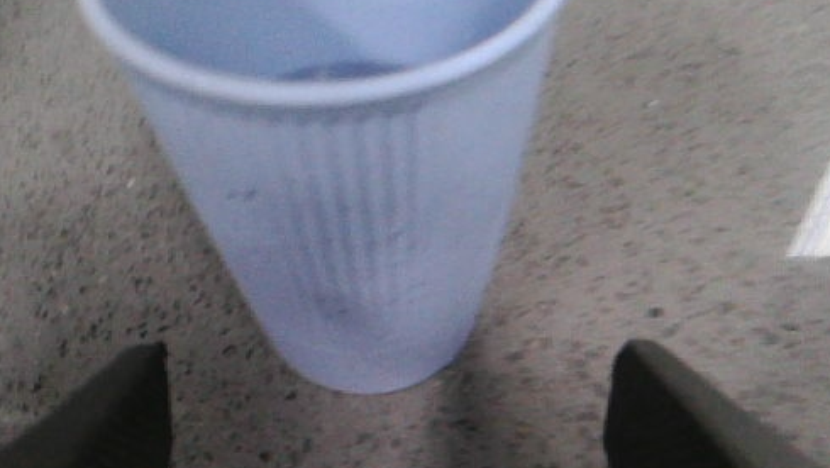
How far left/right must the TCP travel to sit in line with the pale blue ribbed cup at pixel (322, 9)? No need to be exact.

Left 2cm

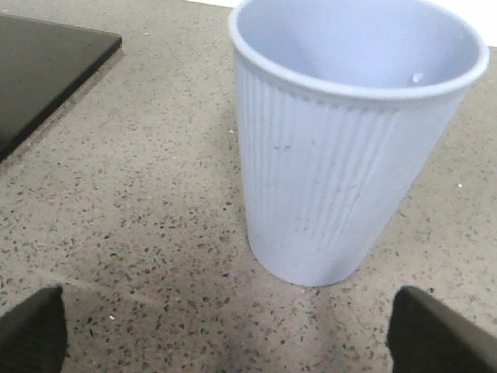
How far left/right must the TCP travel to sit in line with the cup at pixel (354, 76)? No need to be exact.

Right 5cm

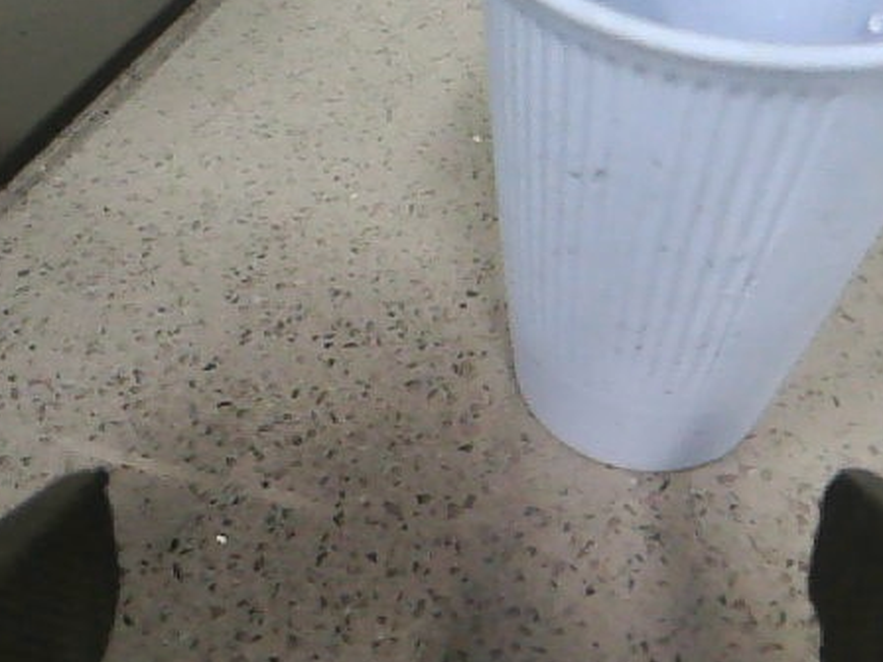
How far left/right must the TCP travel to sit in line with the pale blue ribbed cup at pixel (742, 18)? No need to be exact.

Right 5cm

